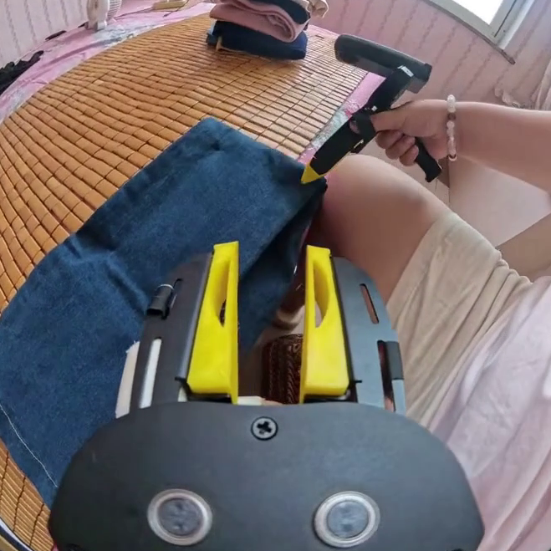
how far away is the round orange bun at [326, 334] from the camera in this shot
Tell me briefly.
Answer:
I can't see the round orange bun here.
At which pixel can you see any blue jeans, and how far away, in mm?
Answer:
[145, 252], 265 mm
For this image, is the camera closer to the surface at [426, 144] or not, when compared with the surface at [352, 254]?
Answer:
Yep.
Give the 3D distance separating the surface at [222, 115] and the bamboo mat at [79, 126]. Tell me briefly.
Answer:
~329 mm
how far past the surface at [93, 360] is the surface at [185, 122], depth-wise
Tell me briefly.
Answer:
Something like 154 mm.
